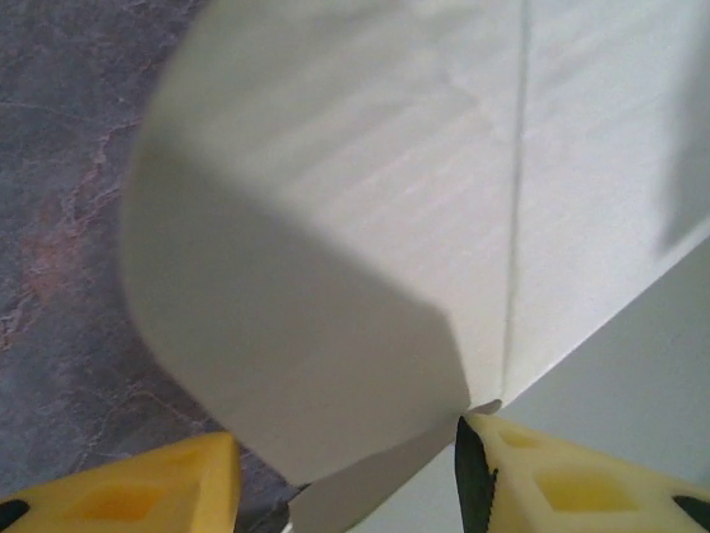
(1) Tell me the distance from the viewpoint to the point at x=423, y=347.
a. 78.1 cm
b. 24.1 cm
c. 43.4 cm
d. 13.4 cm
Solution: d. 13.4 cm
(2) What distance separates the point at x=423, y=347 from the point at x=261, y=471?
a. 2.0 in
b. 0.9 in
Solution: a. 2.0 in
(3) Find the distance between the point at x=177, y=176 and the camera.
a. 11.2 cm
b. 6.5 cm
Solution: a. 11.2 cm
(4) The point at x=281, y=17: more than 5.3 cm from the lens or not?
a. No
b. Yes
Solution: b. Yes
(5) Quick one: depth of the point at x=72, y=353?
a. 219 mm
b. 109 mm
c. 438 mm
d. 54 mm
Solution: b. 109 mm
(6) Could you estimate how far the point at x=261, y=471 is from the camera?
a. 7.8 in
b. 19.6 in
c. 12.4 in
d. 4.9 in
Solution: d. 4.9 in
